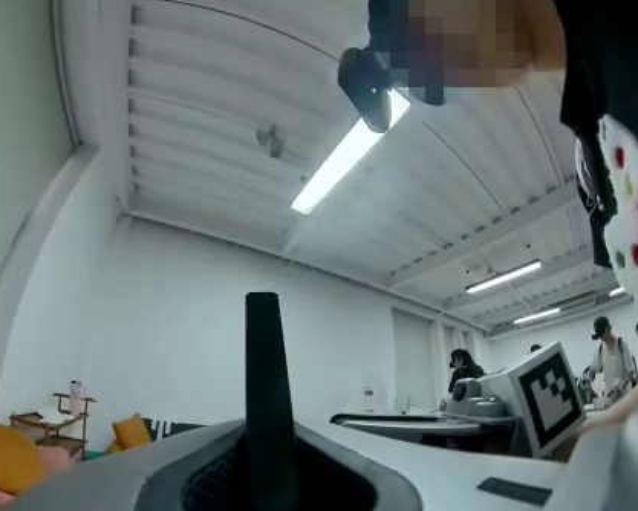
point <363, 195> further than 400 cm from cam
no

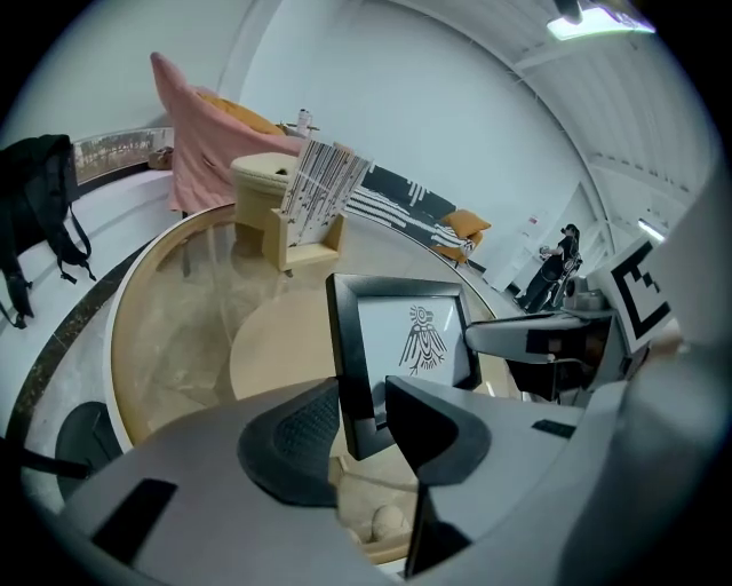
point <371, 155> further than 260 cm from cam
no

